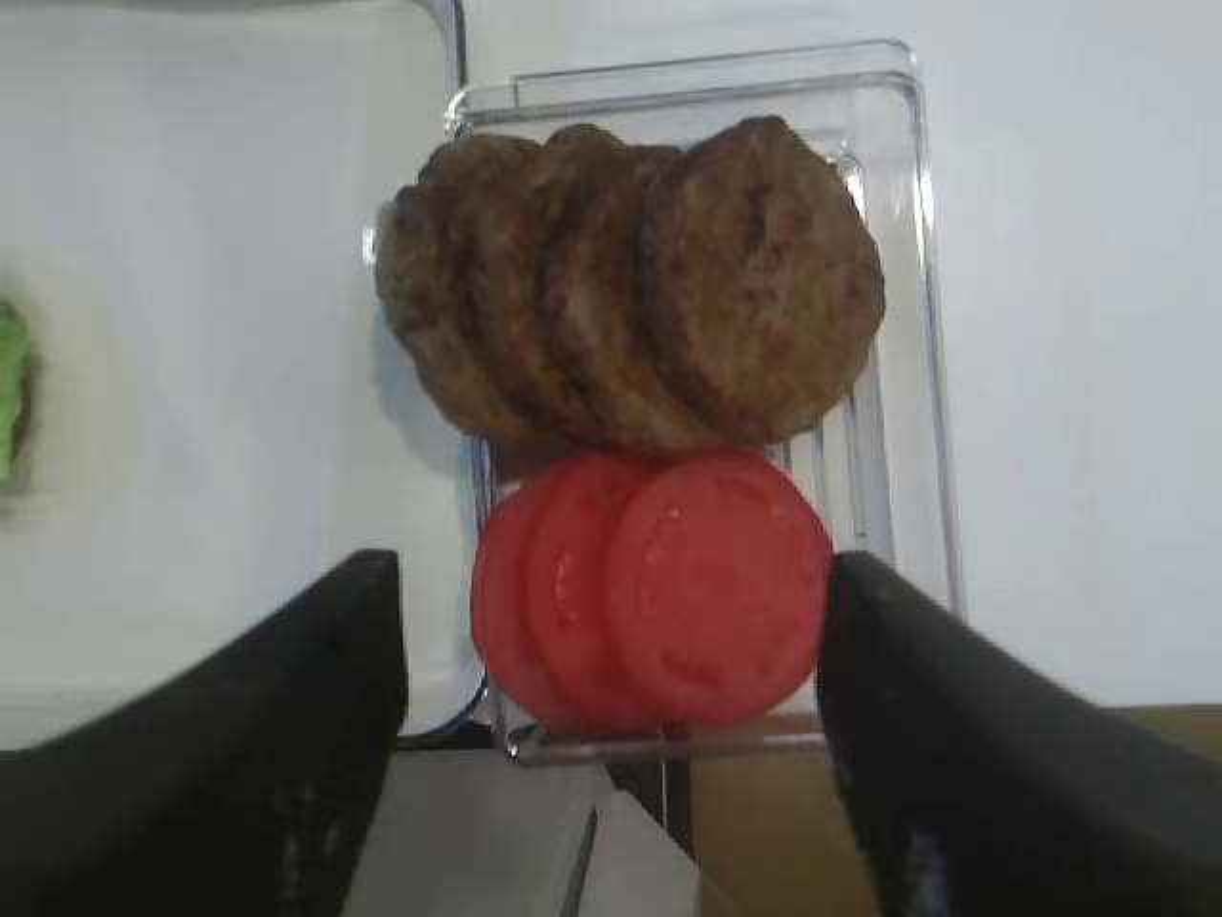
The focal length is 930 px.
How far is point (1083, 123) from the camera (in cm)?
30.5
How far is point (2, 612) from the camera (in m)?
0.32
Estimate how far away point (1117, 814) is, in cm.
6.1
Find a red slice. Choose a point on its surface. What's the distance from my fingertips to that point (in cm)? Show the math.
Where the fingertips would meet: pixel (613, 621), depth ≈ 12.2 cm
Red slice: pixel (600, 482), depth ≈ 26.9 cm
Ahead = object depth - fingertip depth = 26.9 - 12.2 = 14.7 cm
Right of the fingertips ≈ -0.4 cm
Down from the fingertips ≈ -1.0 cm
Total distance = √(ahead² + right² + down²) = √(14.7² + (-0.4)² + (-1.0)²) = 14.7 cm
